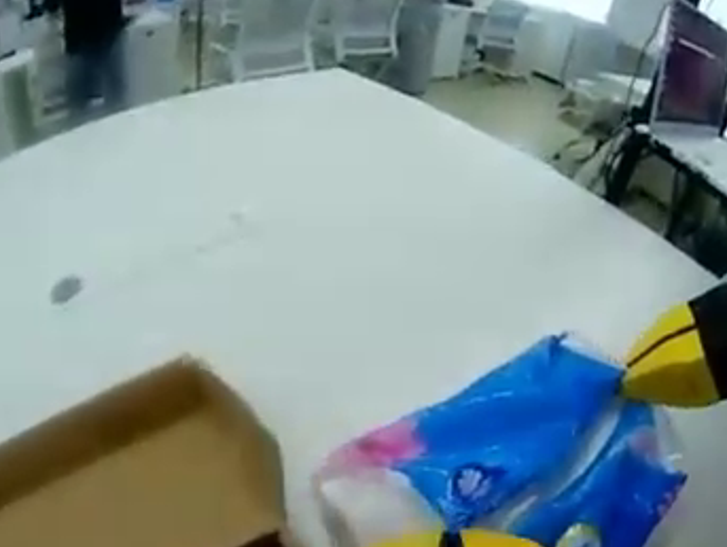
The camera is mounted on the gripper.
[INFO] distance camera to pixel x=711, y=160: 0.56 m
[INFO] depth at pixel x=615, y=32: 3.43 m
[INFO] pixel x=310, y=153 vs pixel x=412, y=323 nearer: pixel x=412, y=323
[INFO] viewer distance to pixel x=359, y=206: 0.53 m
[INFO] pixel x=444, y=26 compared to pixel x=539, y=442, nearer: pixel x=539, y=442
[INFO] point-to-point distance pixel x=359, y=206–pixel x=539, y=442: 0.42 m
